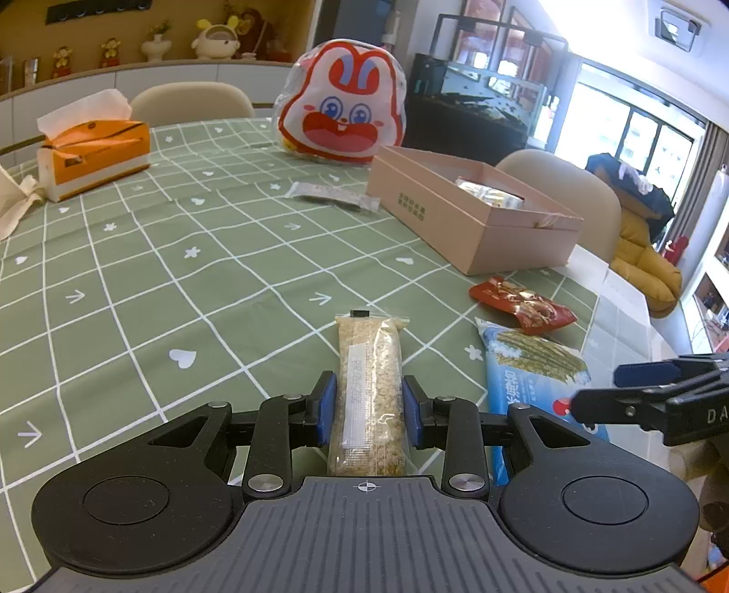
how far away is the spot at <510, 100> from the counter seen at <137, 274>
[1] 11.3 feet
[2] 7.7 feet
2

Estimate the camera's range to the counter seen at <137, 274>.
[1] 0.7 feet
[2] 1.4 feet
[3] 2.8 feet
1

Between the spot at <615, 72> and the spot at <607, 79>, how far is it?
[1] 0.4 feet
[2] 0.8 feet
[3] 0.3 feet
2

From this vantage point, how far off is the spot at <521, 86>?
[1] 1.5 feet
[2] 0.8 feet
[3] 5.7 feet
[4] 2.9 feet
3

From the spot at <570, 86>, how far is the spot at <521, 86>?
[1] 12.9 feet
[2] 8.7 feet
2

What's the distance to the spot at <607, 79> from the camera position?
[1] 16.6 feet
[2] 9.6 feet
2

What distance is the spot at <222, 320> from the camera at?
[1] 0.4 feet
[2] 0.6 feet
2

